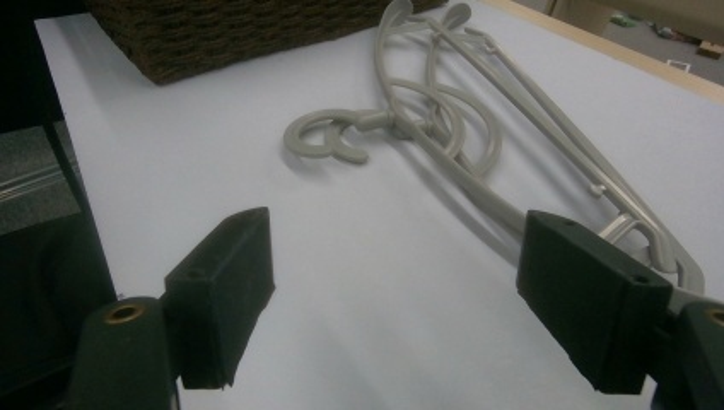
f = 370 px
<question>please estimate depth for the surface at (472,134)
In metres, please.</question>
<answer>0.303</answer>
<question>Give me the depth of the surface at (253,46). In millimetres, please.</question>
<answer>362</answer>
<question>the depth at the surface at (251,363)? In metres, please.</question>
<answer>0.178</answer>
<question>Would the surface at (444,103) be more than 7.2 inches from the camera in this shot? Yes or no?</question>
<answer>yes</answer>
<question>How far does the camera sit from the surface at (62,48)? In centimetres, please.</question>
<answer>37.1</answer>
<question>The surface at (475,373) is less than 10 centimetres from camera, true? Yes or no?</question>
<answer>no</answer>
